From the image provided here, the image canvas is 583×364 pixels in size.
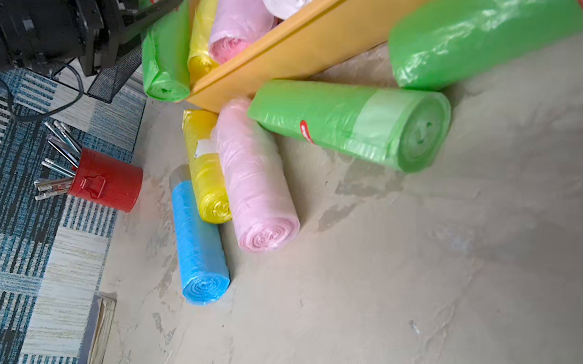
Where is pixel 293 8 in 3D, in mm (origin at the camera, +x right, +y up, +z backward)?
(-2, 119, -253)

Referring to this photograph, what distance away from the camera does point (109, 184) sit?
1.771 ft

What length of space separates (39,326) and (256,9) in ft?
2.341

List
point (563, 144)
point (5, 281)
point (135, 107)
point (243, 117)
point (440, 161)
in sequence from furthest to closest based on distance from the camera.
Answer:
point (135, 107) > point (5, 281) > point (243, 117) > point (440, 161) > point (563, 144)

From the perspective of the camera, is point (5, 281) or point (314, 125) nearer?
point (314, 125)

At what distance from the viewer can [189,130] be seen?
0.365 metres

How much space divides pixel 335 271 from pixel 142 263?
1.195ft

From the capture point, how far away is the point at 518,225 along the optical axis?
16.9cm

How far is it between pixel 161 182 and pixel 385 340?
435mm

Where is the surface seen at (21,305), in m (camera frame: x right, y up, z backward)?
(-0.558, -0.236, -0.541)

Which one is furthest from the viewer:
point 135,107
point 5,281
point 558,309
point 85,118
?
point 135,107

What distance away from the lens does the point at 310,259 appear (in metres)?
0.242

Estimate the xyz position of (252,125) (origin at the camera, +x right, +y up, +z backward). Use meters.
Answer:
(-0.038, 0.047, -0.294)

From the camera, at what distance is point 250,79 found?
300 millimetres

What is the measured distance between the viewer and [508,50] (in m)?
0.181

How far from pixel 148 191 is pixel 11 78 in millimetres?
396

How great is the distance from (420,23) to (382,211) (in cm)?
9.9

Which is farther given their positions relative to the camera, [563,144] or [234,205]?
[234,205]

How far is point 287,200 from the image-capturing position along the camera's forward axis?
253 millimetres

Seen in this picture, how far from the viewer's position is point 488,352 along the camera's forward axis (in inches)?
6.18

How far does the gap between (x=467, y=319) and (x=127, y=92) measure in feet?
2.735

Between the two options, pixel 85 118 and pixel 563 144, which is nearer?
pixel 563 144

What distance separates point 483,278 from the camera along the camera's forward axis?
0.169 metres
